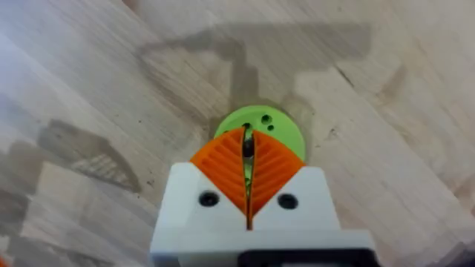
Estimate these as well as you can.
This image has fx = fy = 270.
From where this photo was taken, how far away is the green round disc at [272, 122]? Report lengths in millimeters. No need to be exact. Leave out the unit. 246
